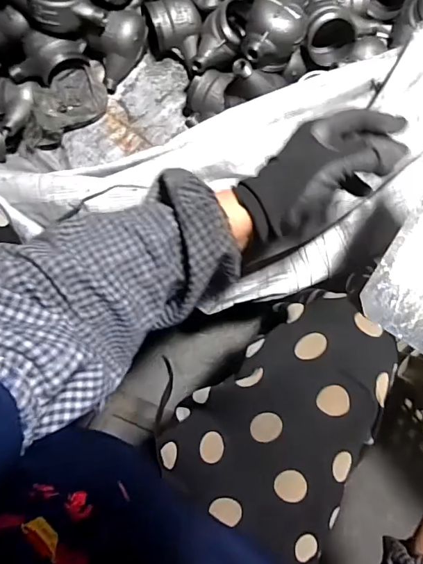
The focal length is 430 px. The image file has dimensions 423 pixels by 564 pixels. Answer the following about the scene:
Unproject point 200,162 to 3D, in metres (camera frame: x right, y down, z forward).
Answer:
(-0.012, -0.150, 0.516)

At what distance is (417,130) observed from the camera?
0.47m

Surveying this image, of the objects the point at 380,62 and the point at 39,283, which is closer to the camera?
the point at 39,283

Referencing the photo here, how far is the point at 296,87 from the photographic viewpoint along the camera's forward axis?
1.764ft

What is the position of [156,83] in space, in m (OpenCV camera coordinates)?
(-0.094, -0.352, 0.721)

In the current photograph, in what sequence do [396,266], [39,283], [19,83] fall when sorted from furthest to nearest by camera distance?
[19,83] > [396,266] > [39,283]

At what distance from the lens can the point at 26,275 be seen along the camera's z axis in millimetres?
293

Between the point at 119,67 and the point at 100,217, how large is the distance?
496 millimetres

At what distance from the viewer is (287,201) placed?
1.015ft

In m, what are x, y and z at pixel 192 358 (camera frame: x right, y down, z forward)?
(-0.029, 0.134, 0.827)

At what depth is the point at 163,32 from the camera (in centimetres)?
65.7

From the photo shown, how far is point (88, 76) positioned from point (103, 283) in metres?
0.54

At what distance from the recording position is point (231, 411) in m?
0.39

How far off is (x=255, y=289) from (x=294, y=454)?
26.8cm

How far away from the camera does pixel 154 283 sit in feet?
1.03

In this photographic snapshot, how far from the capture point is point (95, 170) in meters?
0.53

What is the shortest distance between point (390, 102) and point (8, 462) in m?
0.49

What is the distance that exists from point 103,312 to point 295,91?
0.40 metres

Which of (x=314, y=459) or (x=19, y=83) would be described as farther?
(x=19, y=83)

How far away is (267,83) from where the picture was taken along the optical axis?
0.58 metres

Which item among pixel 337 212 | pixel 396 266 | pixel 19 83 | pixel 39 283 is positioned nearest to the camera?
pixel 39 283

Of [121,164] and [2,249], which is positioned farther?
[121,164]

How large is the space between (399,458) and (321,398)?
1.764 feet
